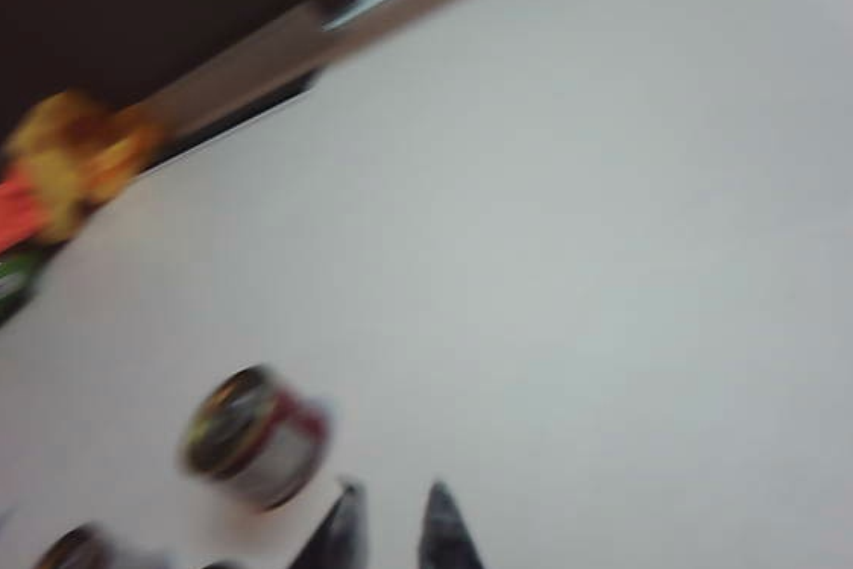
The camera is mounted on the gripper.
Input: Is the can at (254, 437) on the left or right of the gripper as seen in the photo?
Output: left
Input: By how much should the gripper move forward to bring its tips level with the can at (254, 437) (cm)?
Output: approximately 13.9 cm
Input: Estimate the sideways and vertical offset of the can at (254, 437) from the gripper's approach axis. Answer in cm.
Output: left by 8.3 cm, down by 14.9 cm
